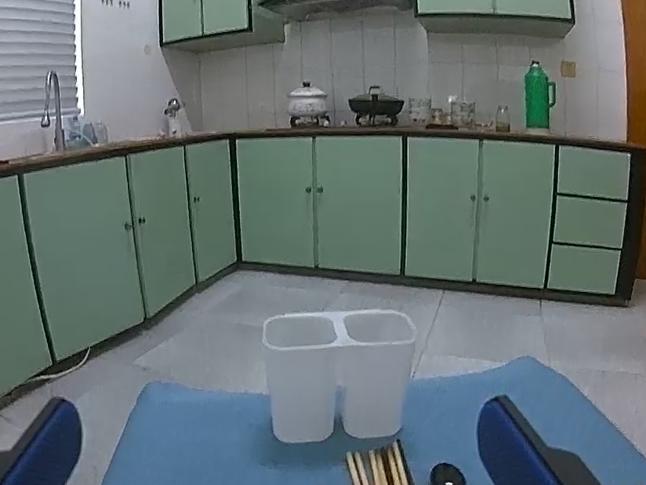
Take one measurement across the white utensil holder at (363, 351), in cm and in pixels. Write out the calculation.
Actual size ≈ 14.5 cm
Edges: (266, 379), (411, 371)
Apparent size = √((411 - 266)² + (379 - 371)²) = 145 px
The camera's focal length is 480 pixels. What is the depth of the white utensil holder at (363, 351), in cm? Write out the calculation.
Distance from the camera = focal length × actual size / apparent size = 480 × 14.5 / 145 = 48.0 cm
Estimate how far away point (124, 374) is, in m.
1.63
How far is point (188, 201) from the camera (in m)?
2.23
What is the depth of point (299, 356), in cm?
44.3
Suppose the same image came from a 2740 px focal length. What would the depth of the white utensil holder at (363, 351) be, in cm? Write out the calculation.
Distance from the camera = focal length × actual size / apparent size = 2740 × 14.5 / 145 = 274.0 cm
